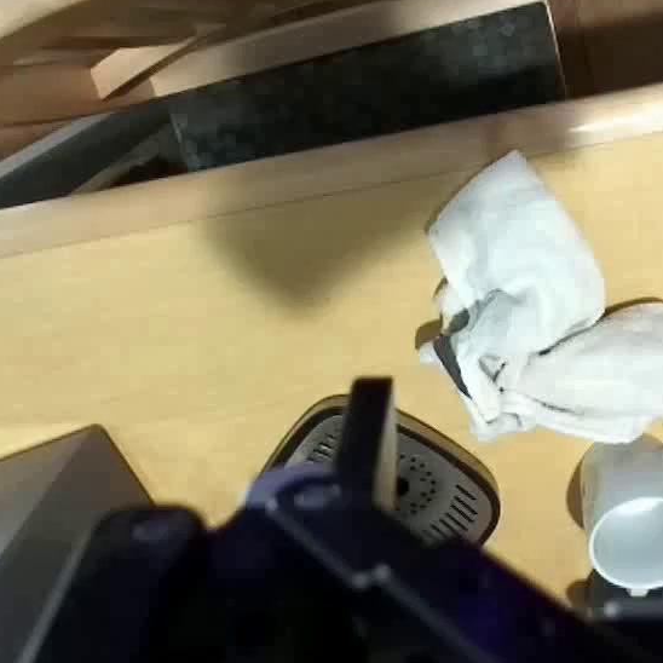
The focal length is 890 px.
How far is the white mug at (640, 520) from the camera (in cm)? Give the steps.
Physical size ≈ 9.9 cm
Endpoints: (628, 444), (651, 588)
Size in pixels = √((651 - 628)² + (588 - 444)²) = 146 px
Distance = focal length · physical size / size in pixels = 890 · 9.9 / 146 = 60.3 cm
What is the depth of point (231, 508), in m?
0.678
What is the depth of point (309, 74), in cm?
64.4
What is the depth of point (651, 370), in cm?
61.6
